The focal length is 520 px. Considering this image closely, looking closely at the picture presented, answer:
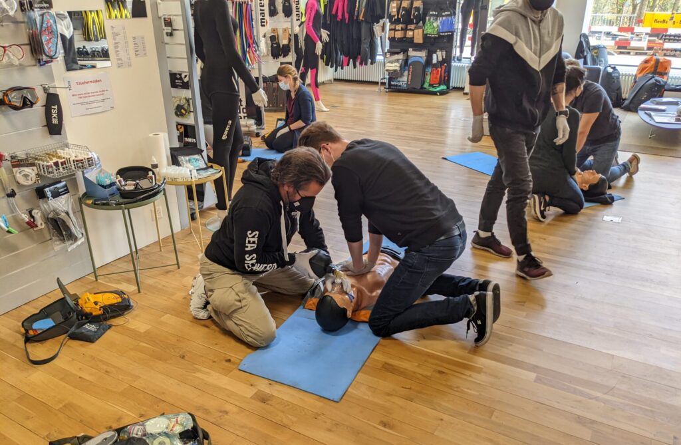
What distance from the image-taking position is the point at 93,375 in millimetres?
2502

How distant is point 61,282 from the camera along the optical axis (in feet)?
9.76

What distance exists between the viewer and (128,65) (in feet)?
11.4

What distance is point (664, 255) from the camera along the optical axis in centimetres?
361

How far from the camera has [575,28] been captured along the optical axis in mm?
8102

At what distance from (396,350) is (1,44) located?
259cm

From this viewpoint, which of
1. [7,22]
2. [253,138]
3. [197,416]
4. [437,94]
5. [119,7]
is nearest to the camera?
[197,416]

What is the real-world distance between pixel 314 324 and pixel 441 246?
848 millimetres

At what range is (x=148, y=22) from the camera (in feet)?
11.6

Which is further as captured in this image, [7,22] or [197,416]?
[7,22]

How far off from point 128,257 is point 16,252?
783 millimetres

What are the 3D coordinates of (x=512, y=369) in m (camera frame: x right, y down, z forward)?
(0.83, 0.71, 2.52)

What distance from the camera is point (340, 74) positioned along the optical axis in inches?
446

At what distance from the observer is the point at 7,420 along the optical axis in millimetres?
2240

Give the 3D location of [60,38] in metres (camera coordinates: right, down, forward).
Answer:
(-1.60, -1.05, 2.98)

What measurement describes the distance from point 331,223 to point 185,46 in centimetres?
176

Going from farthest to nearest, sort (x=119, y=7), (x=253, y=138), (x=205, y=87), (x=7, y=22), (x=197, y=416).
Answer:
(x=253, y=138) → (x=205, y=87) → (x=119, y=7) → (x=7, y=22) → (x=197, y=416)

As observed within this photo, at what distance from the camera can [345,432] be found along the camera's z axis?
7.05ft

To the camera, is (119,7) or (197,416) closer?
(197,416)

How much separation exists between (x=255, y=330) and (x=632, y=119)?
7041 millimetres

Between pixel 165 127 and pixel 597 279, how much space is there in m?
3.15

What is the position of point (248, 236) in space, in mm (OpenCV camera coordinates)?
(-444, 67, 2510)

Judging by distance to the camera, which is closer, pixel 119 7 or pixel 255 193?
pixel 255 193
